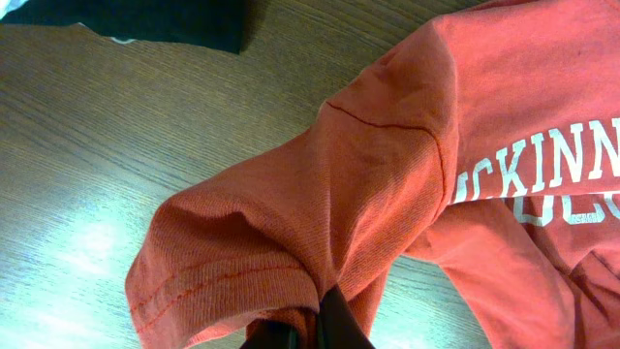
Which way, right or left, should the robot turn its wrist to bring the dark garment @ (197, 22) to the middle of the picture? Left
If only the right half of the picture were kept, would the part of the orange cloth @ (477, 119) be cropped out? No
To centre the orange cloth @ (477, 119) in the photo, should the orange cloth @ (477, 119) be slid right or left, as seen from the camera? Left
